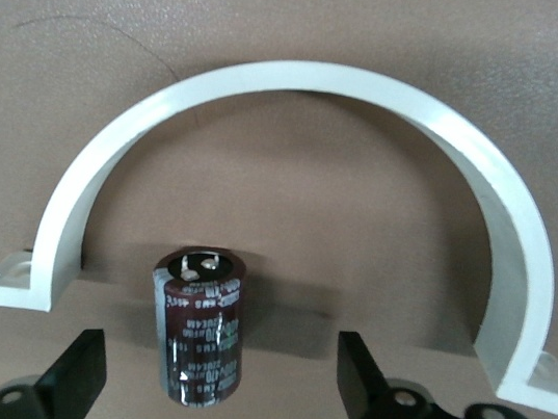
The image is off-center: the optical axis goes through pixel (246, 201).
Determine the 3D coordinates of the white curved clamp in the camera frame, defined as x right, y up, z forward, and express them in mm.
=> 88, -55, 125
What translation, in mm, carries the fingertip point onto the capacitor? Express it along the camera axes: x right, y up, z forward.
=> -5, 37, -37
